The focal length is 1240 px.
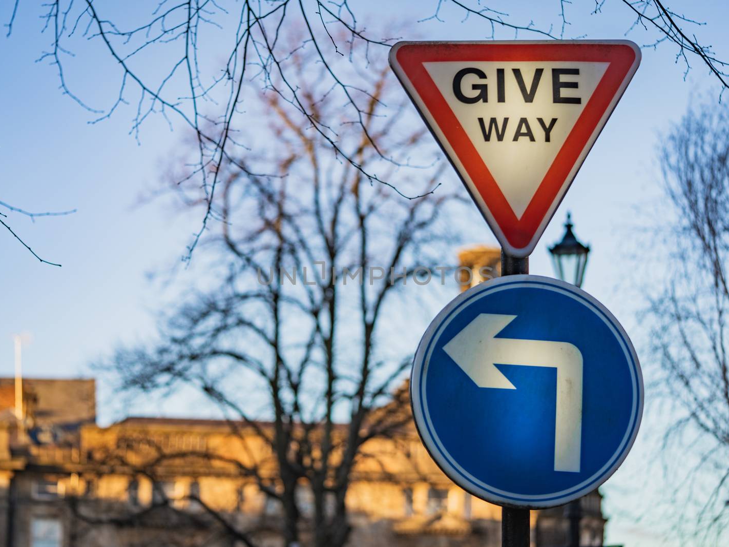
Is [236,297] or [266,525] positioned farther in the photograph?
[266,525]

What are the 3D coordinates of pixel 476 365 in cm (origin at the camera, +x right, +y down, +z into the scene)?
(25, 21, 281)

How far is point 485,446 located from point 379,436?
66.6 ft

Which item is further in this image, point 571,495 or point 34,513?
point 34,513

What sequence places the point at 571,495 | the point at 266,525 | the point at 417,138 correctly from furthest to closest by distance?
the point at 266,525 > the point at 417,138 > the point at 571,495

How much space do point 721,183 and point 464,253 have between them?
20.0 feet

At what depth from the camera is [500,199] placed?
3.12m

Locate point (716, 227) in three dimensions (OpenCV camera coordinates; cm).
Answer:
(454, -59, 1598)

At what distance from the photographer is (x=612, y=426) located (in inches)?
110

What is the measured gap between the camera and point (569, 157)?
3.17m

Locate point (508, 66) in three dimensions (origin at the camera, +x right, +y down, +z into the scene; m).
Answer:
(0.37, -0.53, 3.19)

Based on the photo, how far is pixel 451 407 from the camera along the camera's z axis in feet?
9.15

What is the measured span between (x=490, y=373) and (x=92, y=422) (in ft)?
181

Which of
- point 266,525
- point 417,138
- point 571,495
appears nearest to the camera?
point 571,495

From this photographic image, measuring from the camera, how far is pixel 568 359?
2823 millimetres

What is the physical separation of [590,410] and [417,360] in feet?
1.34

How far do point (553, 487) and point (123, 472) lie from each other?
2217 centimetres

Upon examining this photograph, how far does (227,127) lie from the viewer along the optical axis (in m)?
4.60

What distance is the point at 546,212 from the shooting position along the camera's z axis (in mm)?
3100

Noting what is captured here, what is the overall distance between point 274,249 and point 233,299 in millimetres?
1112

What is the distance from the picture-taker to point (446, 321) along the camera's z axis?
9.31ft

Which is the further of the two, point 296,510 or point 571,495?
point 296,510

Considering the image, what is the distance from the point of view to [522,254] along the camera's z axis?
9.97 ft
